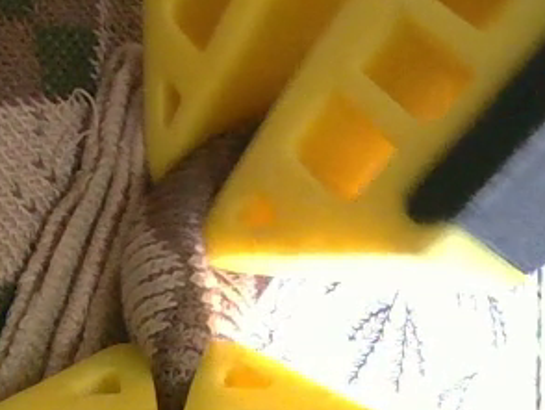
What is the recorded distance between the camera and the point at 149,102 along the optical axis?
10.7 centimetres

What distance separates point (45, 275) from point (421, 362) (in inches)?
4.55

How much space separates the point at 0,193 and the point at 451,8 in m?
0.059

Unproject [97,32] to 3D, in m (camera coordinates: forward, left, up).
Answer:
(0.109, 0.027, 0.027)

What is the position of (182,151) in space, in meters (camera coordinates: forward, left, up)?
(0.103, 0.013, 0.008)

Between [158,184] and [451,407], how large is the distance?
12.0 cm

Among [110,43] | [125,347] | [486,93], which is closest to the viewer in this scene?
[486,93]

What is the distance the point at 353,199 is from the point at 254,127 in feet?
0.100

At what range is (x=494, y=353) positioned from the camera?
217 mm

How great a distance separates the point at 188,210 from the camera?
0.319 feet

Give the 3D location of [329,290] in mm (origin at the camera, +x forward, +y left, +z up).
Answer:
(162, -11, -18)

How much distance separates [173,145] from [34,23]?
0.027 meters

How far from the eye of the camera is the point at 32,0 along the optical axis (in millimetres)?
98

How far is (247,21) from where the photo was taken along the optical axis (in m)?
0.092

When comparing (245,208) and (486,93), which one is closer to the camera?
(486,93)

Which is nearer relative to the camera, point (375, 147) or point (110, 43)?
point (375, 147)

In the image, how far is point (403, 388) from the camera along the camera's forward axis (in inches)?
7.01

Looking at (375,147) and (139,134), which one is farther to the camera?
(139,134)

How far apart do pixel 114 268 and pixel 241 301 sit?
0.062 feet

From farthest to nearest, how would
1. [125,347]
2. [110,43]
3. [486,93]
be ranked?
[110,43], [125,347], [486,93]

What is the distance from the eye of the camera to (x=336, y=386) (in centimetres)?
15.9

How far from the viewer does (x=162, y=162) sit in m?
0.104

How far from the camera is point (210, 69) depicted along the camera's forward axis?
0.315 ft
